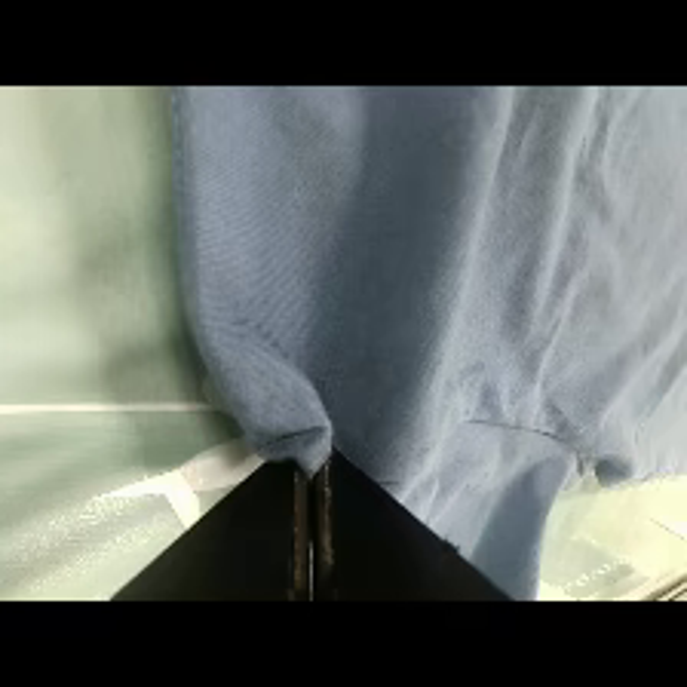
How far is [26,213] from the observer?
11.2cm

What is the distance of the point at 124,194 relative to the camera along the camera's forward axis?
120 millimetres

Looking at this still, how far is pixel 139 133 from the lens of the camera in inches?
4.65
